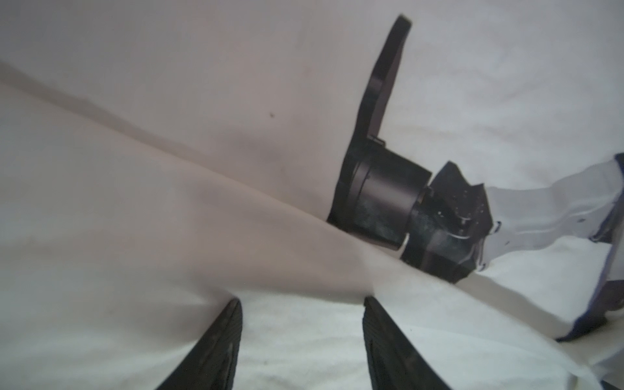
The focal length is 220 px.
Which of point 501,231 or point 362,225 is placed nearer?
point 362,225

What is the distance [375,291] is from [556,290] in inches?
5.61

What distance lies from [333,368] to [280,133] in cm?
12.2

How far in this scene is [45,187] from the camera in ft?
0.225

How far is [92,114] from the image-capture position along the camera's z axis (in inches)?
2.62

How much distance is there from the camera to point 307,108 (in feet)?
0.265

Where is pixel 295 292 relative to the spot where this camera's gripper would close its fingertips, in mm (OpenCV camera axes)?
(-3, -7, 4)

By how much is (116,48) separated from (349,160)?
3.25 inches

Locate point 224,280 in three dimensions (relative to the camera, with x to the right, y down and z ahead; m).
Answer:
(-0.033, 0.036, 0.090)

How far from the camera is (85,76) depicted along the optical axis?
0.064 meters

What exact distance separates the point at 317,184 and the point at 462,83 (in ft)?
0.241

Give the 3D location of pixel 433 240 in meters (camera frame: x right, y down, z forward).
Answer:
(0.066, 0.025, 0.112)

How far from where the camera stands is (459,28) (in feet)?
0.282

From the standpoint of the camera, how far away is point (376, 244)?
105 millimetres

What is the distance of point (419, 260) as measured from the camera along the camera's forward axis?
0.114 meters

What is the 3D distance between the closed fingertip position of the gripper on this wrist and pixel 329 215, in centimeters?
4.1

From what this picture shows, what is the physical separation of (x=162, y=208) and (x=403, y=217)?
0.102 meters

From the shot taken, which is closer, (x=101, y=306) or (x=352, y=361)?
(x=101, y=306)

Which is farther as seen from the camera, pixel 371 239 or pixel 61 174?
pixel 371 239

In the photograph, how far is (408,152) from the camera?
0.095m

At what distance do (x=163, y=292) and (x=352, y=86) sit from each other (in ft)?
0.344

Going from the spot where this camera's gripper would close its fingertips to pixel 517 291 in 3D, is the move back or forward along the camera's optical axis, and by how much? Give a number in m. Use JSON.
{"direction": "forward", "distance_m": 0.046}

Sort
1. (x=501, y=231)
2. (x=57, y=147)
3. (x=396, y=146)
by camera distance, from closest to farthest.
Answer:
(x=57, y=147), (x=396, y=146), (x=501, y=231)

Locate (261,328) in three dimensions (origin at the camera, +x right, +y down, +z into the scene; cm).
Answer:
(-2.0, 6.0, 10.0)

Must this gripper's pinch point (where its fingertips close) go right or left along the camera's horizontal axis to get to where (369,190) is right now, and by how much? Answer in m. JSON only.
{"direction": "right", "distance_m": 0.029}

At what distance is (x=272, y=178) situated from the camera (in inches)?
3.34

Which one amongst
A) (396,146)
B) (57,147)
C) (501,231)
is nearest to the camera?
(57,147)
